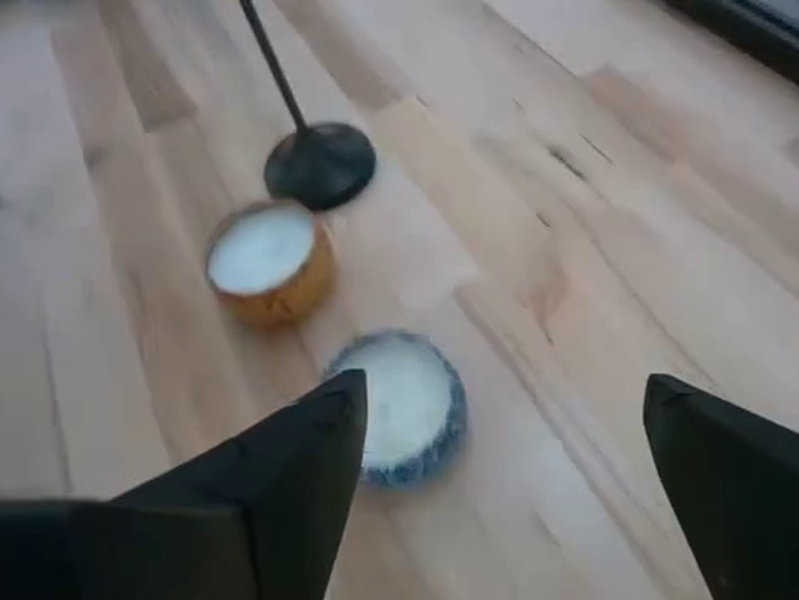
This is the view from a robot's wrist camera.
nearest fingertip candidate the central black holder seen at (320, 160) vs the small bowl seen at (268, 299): The small bowl.
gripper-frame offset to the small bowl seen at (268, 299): Left: 99 mm, down: 31 mm and forward: 140 mm.
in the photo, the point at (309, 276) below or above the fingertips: Above.
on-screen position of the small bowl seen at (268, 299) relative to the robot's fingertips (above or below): Above.
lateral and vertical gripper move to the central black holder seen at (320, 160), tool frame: Left: 91 mm and up: 23 mm.
